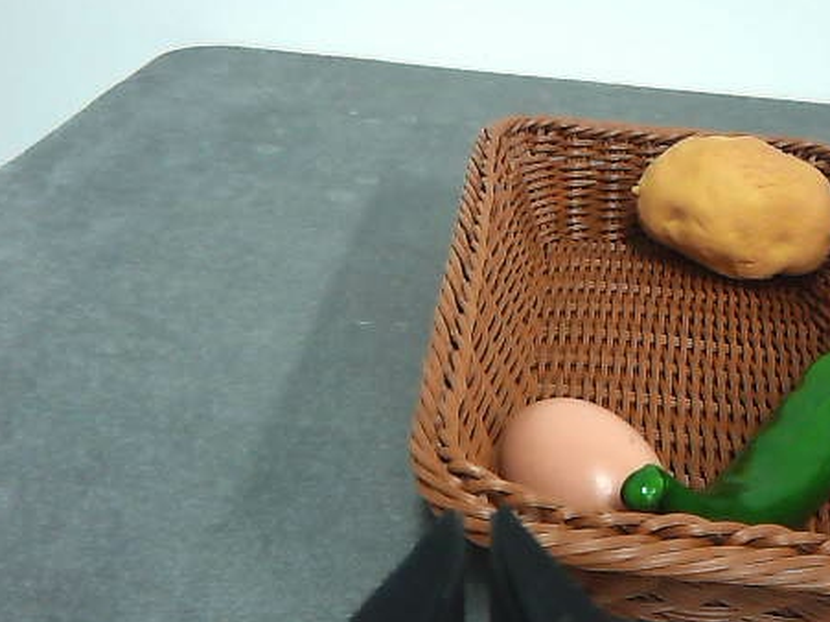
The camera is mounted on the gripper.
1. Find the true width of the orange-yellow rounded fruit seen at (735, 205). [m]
0.064
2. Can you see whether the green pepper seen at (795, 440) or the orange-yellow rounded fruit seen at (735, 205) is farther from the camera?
orange-yellow rounded fruit
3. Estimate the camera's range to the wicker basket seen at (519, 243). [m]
0.386
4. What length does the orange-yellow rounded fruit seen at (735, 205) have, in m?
0.092
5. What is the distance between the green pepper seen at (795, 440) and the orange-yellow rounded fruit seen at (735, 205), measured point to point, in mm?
135
